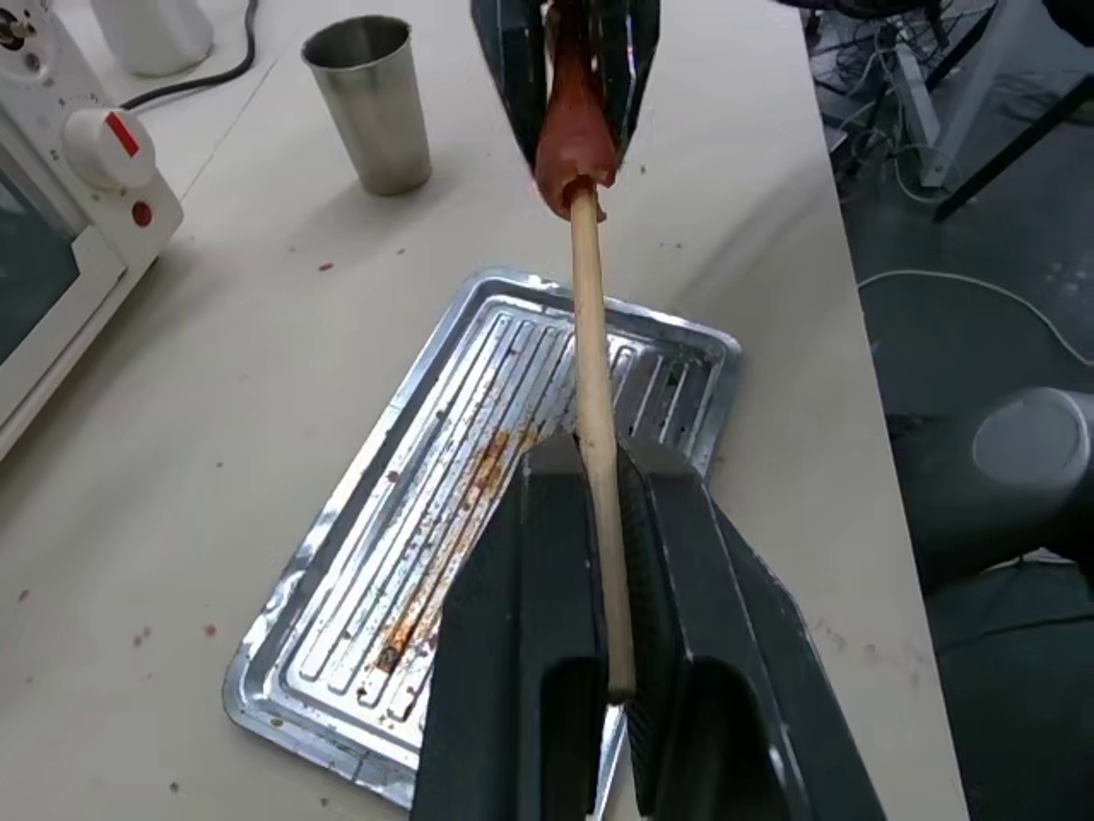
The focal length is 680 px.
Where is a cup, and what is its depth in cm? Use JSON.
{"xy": [370, 47], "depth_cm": 38.5}
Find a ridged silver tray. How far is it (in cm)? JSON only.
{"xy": [329, 674], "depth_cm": 24.4}
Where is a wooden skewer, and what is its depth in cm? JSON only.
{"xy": [594, 380], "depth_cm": 9.9}
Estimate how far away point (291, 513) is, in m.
0.298
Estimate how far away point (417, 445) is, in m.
0.297
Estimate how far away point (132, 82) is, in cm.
55.1
